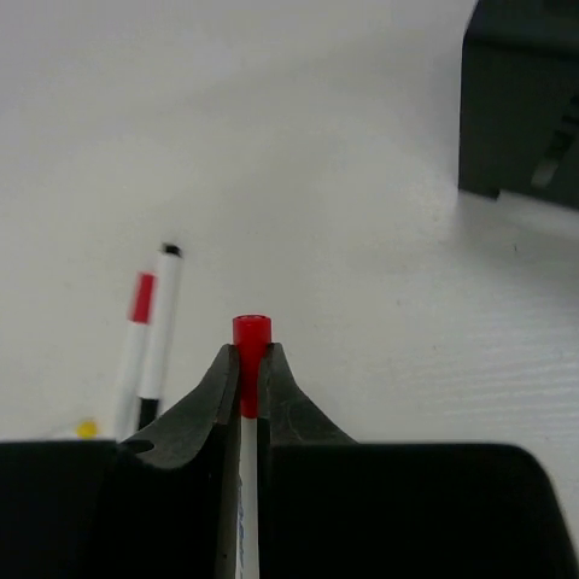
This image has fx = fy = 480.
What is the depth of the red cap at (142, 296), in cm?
29.9
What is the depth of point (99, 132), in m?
0.337
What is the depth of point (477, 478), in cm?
3.2
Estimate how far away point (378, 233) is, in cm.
25.6
